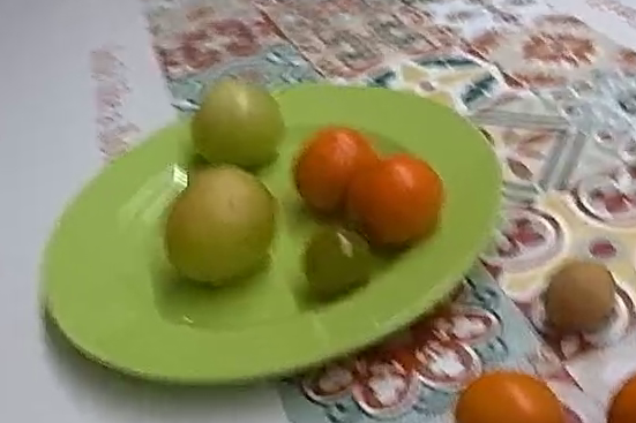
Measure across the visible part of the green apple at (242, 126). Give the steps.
True size ≈ 4.8 cm
Edge pixels: (194, 114), (282, 136)
Size in the image = √((282 - 194)² + (136 - 114)²) = 91 px
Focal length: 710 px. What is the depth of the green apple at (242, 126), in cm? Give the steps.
Depth = focal length × true size / size in the image = 710 × 4.8 / 91 = 37.5 cm
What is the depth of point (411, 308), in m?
0.256
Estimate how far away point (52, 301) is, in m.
0.303
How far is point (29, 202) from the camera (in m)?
0.422
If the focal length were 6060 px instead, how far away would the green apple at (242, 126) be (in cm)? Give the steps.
Depth = focal length × true size / size in the image = 6060 × 4.8 / 91 = 319.6 cm
